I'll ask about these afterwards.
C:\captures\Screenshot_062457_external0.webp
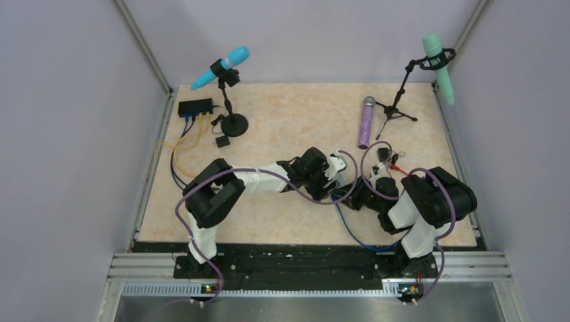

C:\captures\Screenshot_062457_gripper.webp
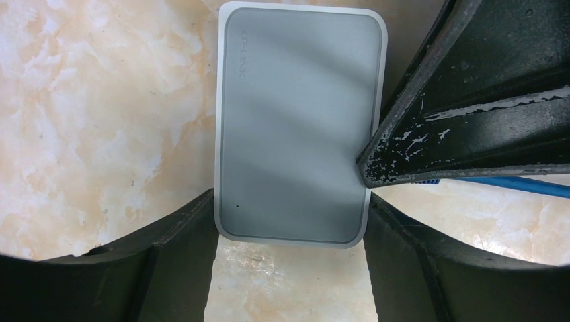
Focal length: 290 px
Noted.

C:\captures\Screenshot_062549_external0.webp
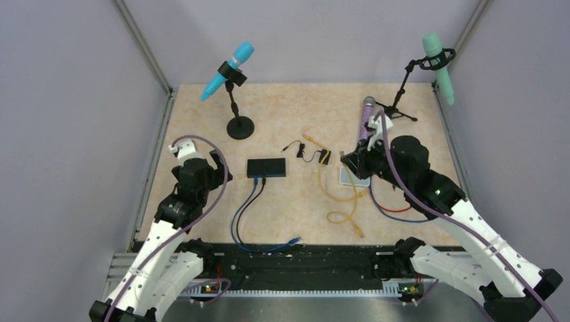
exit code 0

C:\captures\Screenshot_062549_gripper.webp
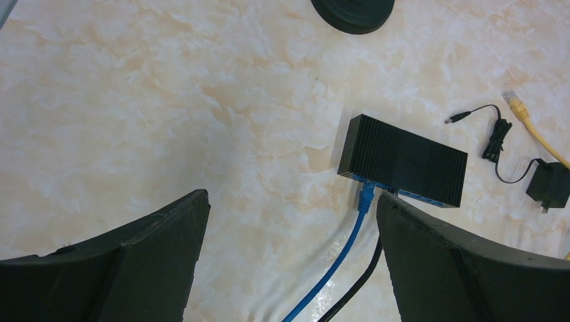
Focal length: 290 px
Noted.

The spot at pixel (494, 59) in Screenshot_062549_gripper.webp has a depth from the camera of 39.6 cm.
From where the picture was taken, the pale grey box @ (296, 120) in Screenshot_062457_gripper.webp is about 12.3 cm away.
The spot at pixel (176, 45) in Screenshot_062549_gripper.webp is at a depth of 29.7 cm.
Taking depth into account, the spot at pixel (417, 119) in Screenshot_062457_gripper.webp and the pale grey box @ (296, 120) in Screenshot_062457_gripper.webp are 4.7 cm apart.
